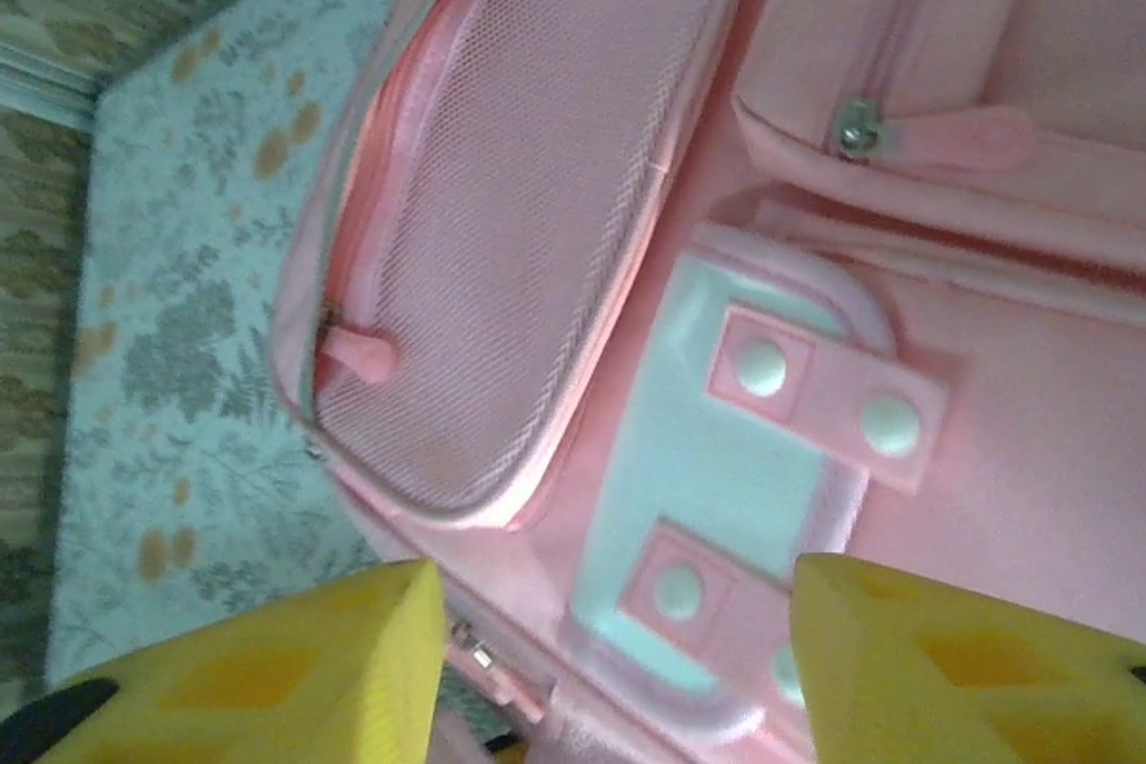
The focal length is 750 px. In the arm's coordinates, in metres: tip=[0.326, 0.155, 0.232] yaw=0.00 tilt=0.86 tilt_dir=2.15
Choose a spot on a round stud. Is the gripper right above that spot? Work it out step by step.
Round stud: pixel (893, 427)
Going straight down, the gripper lands at: (833, 543)
Offset right in the picture: about 0.016 m
Offset up in the picture: about 0.025 m
Picture right, in the arm's axes = (cos(yaw), sin(yaw)) = (cos(0.00), sin(0.00)) = (1.000, 0.000)
Picture up, in the arm's axes = (-sin(yaw), cos(yaw)) = (0.000, 1.000)
Move = offset right * picture right + offset up * picture up = 0.016 * (1.000, 0.000) + 0.025 * (0.000, 1.000) = (0.016, 0.025) m
Goal = tip + move = (0.326, 0.155) + (0.016, 0.025) = (0.342, 0.180) m
Distance to move = sqrt(0.016^2 + 0.025^2) = 0.030 m
Lined up (within 0.02 m)? 0.030 >= 0.02, so no
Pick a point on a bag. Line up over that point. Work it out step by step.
Bag: pixel (969, 412)
Going straight down, the gripper lands at: (833, 543)
Offset right in the picture: about 0.031 m
Offset up in the picture: about 0.028 m
Picture right, in the arm's axes = (cos(yaw), sin(yaw)) = (cos(0.00), sin(0.00)) = (1.000, 0.000)
Picture up, in the arm's axes = (-sin(yaw), cos(yaw)) = (0.000, 1.000)
Move = offset right * picture right + offset up * picture up = 0.031 * (1.000, 0.000) + 0.028 * (0.000, 1.000) = (0.031, 0.028) m
Goal = tip + move = (0.326, 0.155) + (0.031, 0.028) = (0.357, 0.183) m
Distance to move = sqrt(0.031^2 + 0.028^2) = 0.042 m
Already lined up (within 0.02 m)? 0.042 >= 0.02, so no
